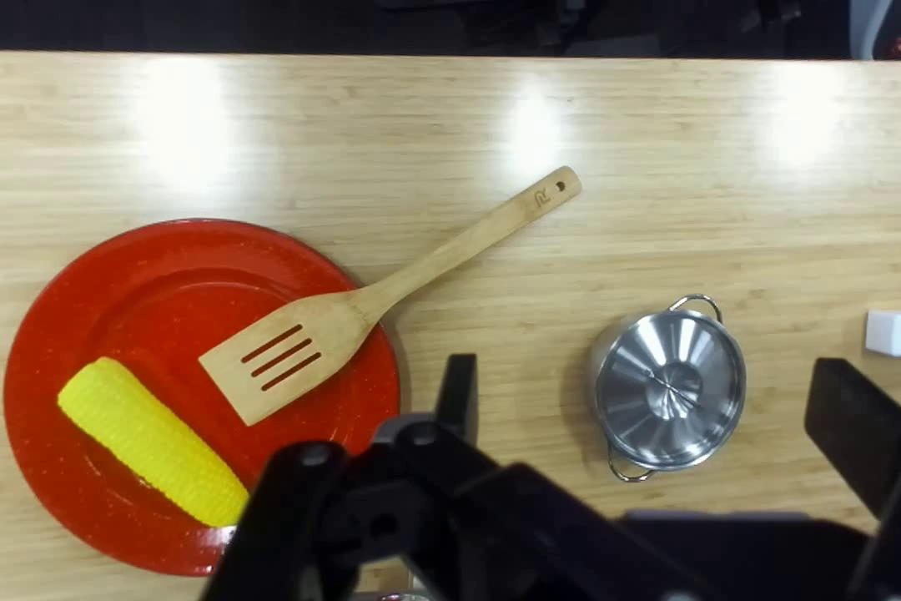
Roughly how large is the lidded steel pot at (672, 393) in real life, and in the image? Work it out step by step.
Real span ≈ 12.5 cm
Edge pixels: (647, 313), (692, 466)
Span in pixels = √((692 − 647)² + (466 − 313)²) = 159 px
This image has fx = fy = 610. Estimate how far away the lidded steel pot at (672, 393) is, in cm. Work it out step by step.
Depth = focal length × real span ÷ span in pixels = 610 × 12.5 ÷ 159 = 48.0 cm
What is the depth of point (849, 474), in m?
0.141
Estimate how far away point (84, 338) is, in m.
0.415
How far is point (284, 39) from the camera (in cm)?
121.7
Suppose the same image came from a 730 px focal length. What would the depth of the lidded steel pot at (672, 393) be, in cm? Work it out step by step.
Depth = focal length × real span ÷ span in pixels = 730 × 12.5 ÷ 159 = 57.4 cm
